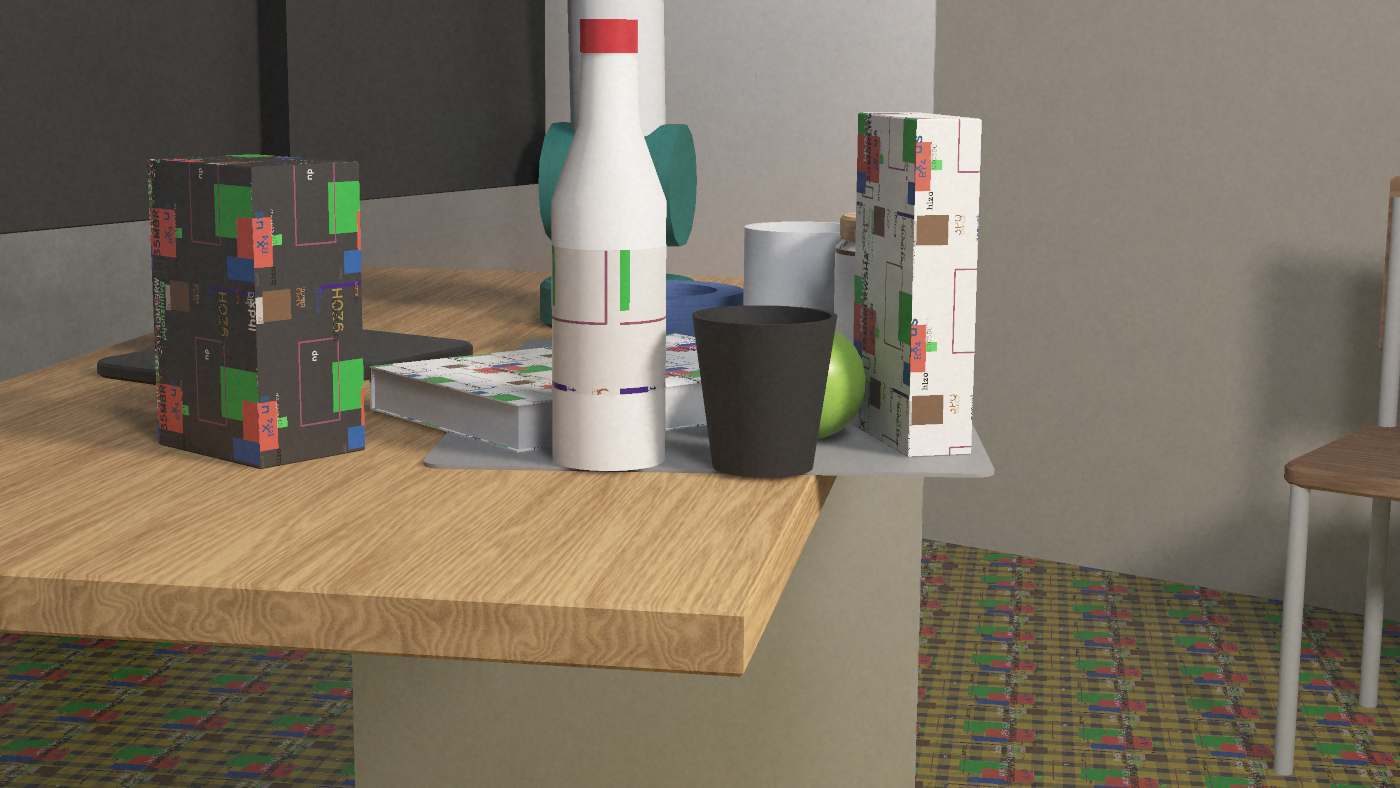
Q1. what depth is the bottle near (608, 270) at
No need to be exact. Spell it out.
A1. One thousand twenty-five millimetres.

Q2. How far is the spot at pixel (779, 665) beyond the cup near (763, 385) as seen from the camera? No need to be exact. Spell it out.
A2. Nine hundred sixty-four millimetres.

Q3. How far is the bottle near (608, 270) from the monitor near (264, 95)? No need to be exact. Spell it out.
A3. Four hundred six millimetres.

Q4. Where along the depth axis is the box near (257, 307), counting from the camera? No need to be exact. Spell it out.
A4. One thousand thirty-six millimetres.

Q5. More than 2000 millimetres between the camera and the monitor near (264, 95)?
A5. No.

